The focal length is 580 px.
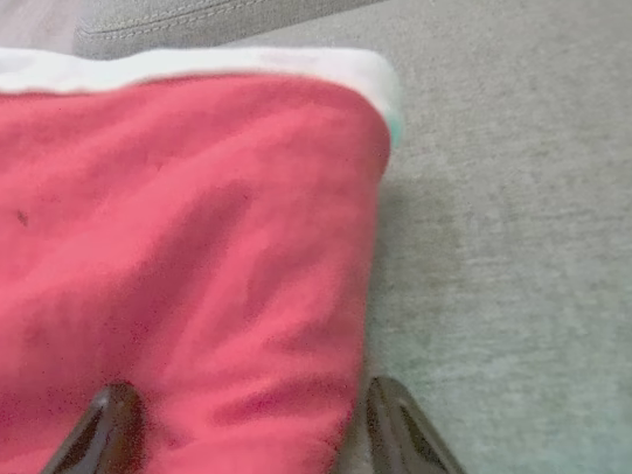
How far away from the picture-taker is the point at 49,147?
0.391 ft

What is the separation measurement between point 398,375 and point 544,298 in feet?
0.099

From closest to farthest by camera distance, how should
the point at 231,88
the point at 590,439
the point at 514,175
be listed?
the point at 590,439 → the point at 231,88 → the point at 514,175

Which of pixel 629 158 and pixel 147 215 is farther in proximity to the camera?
pixel 629 158

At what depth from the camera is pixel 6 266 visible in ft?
0.350

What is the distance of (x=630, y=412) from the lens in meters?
0.091

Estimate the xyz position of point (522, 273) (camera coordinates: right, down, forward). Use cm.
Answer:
(3.9, 0.7, 11.5)

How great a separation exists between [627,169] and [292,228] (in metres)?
0.076

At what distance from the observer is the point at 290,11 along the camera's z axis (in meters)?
0.393

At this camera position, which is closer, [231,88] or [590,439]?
[590,439]

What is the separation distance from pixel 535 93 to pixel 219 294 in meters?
0.105

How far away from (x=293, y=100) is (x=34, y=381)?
69 millimetres

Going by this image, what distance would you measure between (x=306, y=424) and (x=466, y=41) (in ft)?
0.482

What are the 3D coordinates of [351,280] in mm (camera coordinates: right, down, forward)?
(6, 8, 101)

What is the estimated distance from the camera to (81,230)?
108 millimetres

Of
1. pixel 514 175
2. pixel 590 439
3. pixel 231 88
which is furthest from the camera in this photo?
pixel 514 175

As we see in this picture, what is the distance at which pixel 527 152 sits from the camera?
0.467 feet

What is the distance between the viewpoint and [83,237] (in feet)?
0.349

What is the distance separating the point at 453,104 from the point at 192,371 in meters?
0.106

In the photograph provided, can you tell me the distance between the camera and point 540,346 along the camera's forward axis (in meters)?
0.102

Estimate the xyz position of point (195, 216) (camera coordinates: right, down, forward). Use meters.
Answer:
(-0.020, -0.003, 0.099)

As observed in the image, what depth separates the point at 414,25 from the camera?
216 mm
